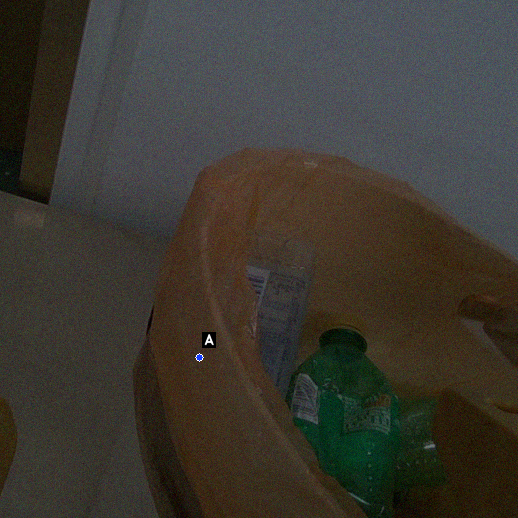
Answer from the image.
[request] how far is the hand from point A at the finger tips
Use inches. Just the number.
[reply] 1.2
